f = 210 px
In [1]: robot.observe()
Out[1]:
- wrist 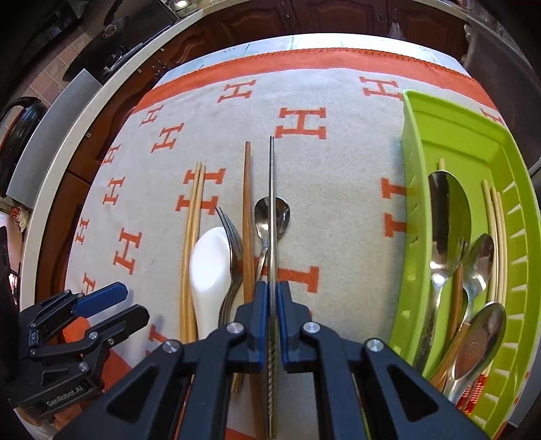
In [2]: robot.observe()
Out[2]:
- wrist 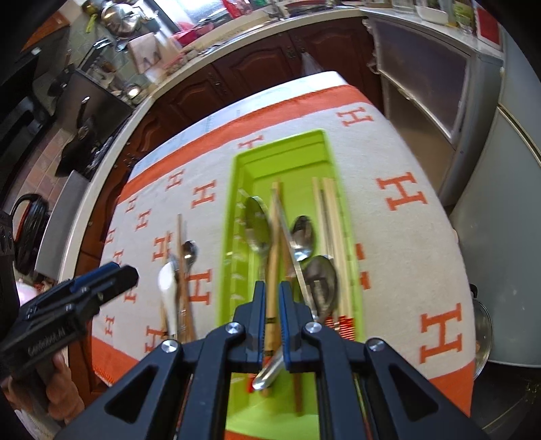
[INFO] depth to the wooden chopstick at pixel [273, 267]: 192mm.
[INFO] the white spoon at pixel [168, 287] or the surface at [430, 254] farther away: The white spoon at pixel [168, 287].
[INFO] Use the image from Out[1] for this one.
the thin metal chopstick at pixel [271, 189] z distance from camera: 144mm.
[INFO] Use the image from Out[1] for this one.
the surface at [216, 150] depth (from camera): 187mm.
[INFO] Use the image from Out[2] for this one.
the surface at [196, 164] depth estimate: 365mm.
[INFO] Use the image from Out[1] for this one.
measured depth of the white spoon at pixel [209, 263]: 133mm.
